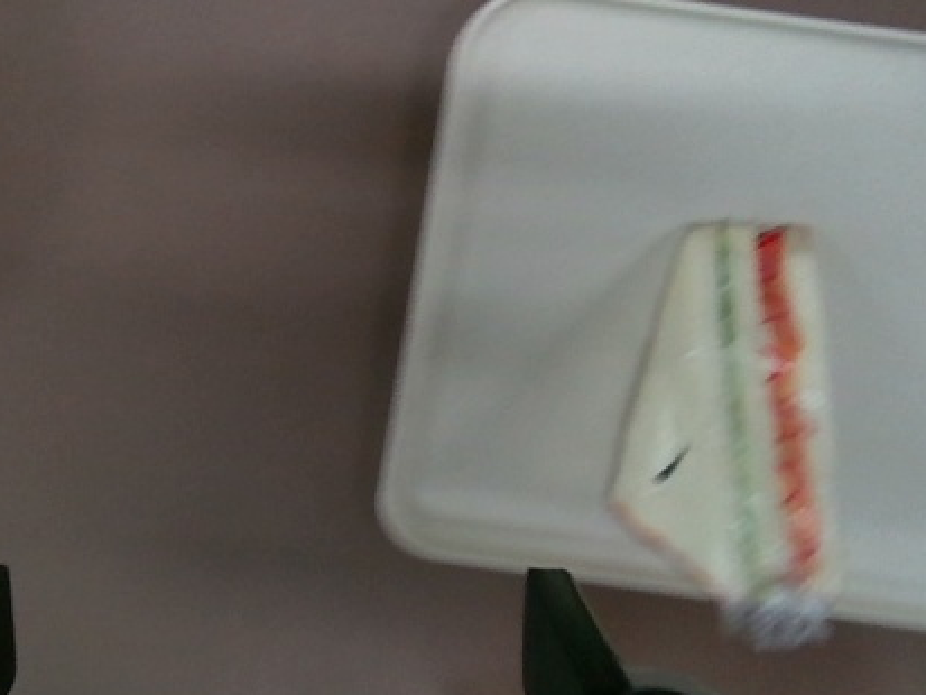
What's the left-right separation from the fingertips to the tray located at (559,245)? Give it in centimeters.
Right 10.6 centimeters.
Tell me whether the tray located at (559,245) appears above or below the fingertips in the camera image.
Above.
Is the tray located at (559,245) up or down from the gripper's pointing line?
Up.
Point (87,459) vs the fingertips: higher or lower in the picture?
Higher.
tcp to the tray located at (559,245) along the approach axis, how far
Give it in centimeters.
About 21.2 centimeters.
